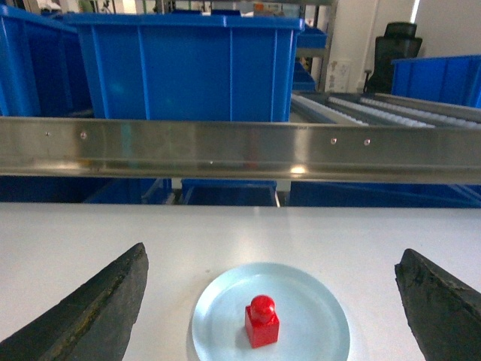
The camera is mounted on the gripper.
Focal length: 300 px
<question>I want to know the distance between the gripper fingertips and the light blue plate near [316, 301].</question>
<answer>32.9 cm</answer>
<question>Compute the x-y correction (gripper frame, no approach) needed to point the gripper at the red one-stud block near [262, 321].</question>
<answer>0.7 cm to the right, then 21.9 cm down</answer>
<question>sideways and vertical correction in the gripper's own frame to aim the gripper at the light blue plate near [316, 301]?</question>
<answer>7.9 cm to the right, then 25.7 cm down</answer>
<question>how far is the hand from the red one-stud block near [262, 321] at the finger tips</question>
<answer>25.5 cm</answer>
